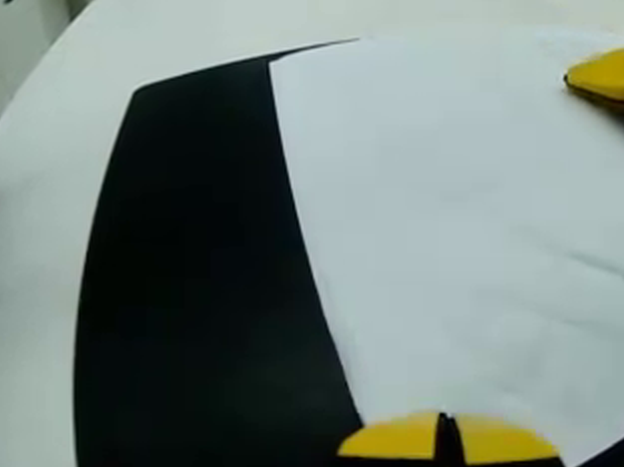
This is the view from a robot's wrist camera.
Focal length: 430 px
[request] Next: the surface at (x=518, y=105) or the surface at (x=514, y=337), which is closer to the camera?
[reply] The surface at (x=514, y=337).
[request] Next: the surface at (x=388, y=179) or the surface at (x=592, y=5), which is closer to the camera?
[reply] The surface at (x=388, y=179).
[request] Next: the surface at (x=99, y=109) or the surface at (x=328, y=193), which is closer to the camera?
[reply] The surface at (x=328, y=193).
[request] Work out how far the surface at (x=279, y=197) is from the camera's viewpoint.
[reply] 7.8 inches.
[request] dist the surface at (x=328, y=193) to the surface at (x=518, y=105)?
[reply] 5.1 inches.
